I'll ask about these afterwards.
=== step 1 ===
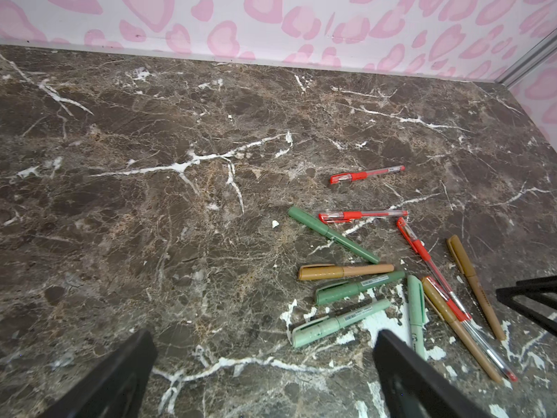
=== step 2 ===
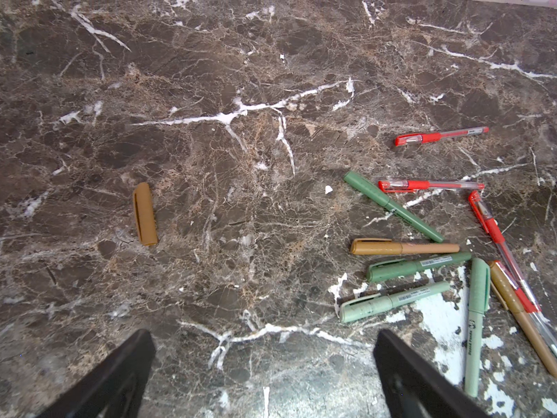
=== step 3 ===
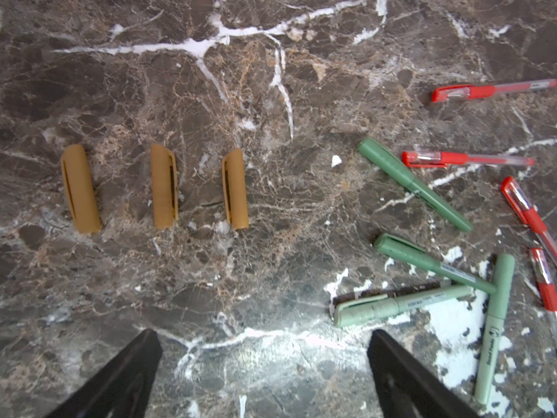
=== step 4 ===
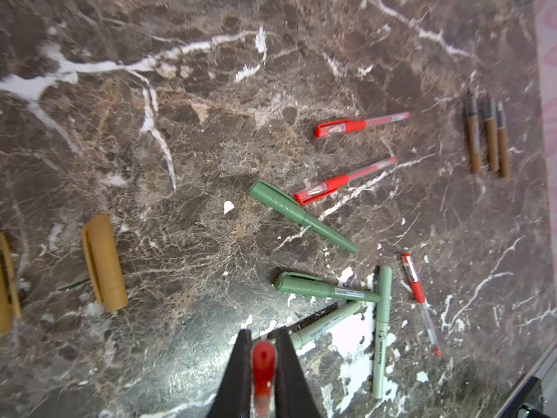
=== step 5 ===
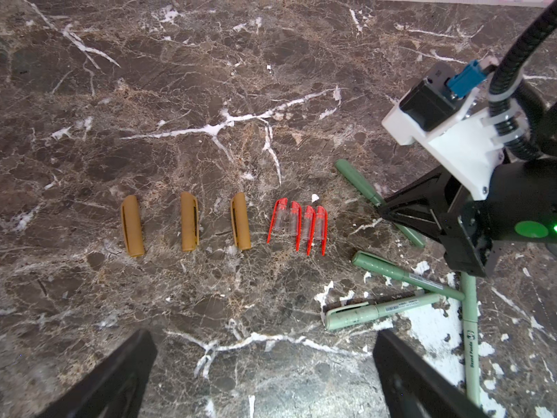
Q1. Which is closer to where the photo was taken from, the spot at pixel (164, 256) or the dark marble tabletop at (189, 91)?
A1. The spot at pixel (164, 256)

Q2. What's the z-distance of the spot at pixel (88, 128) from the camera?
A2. About 24.4 cm

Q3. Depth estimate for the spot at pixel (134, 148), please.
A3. About 25.1 cm

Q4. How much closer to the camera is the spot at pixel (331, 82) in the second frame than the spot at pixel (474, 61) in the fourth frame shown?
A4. 9.0 cm

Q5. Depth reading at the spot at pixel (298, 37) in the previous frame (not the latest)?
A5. About 23.2 cm

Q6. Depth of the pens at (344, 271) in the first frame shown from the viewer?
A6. About 30.0 cm

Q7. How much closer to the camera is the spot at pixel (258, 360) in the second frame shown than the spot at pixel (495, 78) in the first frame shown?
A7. 48.4 cm

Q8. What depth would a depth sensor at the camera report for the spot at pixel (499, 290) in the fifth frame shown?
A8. About 30.7 cm

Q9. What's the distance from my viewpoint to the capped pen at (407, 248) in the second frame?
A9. About 27.6 cm

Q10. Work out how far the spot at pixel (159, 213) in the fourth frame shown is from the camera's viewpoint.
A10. About 16.7 cm

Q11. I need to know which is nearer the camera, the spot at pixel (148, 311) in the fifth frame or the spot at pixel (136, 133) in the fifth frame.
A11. The spot at pixel (148, 311) in the fifth frame

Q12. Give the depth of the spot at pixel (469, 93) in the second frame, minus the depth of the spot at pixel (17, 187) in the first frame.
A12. 13.6 cm

